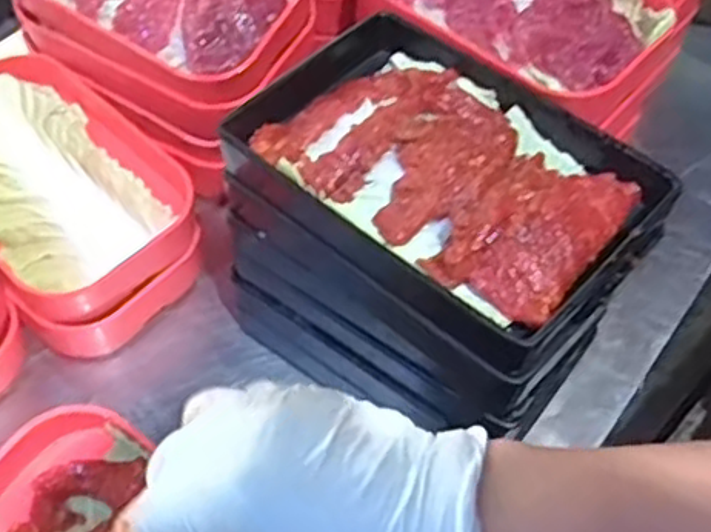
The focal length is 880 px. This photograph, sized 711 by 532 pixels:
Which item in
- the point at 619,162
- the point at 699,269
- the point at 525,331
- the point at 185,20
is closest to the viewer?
the point at 525,331

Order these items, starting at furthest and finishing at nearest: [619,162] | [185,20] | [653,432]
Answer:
[653,432], [185,20], [619,162]

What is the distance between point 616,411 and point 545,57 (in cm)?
21.8

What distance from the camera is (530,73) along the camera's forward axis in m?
0.53

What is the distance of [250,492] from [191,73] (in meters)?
0.33

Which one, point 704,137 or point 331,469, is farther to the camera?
point 704,137

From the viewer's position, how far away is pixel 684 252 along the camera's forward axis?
1.988 feet

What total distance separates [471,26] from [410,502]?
36.0 cm

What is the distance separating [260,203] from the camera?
0.44 metres

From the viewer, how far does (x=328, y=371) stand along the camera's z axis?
0.51m

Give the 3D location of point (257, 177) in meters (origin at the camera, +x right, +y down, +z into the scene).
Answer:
(-0.047, -0.043, 0.426)

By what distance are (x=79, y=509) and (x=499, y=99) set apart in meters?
0.29

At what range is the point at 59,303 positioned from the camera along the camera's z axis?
511mm

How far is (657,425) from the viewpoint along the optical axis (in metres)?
1.04

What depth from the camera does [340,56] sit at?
0.49 meters

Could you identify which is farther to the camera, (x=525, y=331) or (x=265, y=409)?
(x=525, y=331)

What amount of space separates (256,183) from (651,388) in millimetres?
729

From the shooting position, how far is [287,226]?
436 mm

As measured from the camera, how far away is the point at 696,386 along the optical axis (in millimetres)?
991

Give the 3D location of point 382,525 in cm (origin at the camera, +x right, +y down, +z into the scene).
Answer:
(0.8, 8.0, 26.9)

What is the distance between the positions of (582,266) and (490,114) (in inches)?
3.79

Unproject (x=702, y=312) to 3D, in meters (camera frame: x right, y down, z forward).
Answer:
(0.360, 0.049, 0.921)

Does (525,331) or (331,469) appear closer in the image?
(331,469)
